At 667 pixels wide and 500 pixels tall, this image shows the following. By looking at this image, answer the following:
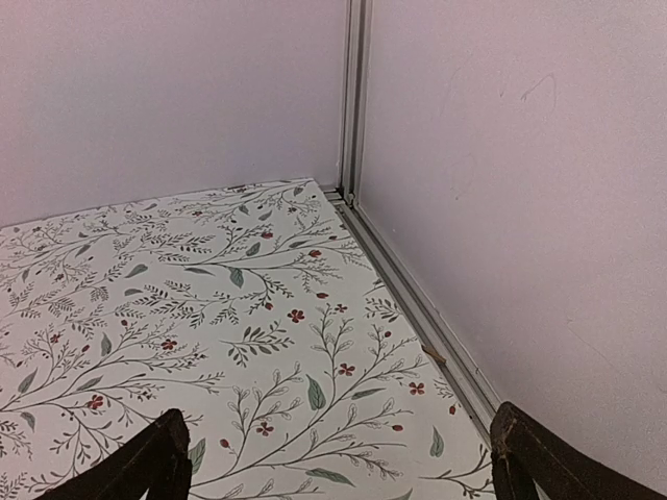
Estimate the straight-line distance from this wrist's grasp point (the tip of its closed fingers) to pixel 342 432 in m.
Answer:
0.17

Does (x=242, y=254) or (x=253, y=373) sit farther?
(x=242, y=254)

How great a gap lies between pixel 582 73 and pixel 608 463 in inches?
11.31

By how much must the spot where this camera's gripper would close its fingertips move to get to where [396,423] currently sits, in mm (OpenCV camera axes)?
(46, 83, 157)

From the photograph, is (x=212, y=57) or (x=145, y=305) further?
(x=212, y=57)

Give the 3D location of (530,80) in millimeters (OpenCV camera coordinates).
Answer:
(153, -131, 228)

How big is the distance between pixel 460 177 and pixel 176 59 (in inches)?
16.55

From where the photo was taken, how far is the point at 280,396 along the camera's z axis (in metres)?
0.27

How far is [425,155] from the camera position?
1.311ft

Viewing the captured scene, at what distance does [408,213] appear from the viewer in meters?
0.46

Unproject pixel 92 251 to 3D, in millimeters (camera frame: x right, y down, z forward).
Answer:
(-332, 5, 409)

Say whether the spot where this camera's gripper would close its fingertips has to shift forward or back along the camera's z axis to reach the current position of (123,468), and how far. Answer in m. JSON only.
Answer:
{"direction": "back", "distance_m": 0.034}

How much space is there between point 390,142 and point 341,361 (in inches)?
12.41

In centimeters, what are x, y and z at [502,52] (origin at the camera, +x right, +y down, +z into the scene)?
(14.2, -16.5, 24.7)

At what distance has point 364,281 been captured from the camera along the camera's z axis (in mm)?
389

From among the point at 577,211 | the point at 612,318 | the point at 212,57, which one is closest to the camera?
the point at 612,318

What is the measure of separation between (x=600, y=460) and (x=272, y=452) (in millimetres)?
256

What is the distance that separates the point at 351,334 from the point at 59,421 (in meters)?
0.28

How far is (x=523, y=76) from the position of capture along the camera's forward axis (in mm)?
234

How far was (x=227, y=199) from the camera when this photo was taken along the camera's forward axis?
21.12 inches

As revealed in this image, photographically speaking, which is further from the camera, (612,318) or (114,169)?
(114,169)

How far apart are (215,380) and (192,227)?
10.12 inches

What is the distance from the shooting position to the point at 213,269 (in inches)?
15.53

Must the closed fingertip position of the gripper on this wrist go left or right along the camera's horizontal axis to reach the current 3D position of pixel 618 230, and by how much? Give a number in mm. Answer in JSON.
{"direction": "right", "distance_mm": 183}

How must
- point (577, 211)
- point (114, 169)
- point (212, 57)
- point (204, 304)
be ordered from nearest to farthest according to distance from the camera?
point (577, 211), point (204, 304), point (212, 57), point (114, 169)

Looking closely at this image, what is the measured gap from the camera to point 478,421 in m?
0.25

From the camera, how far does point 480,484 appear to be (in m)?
0.20
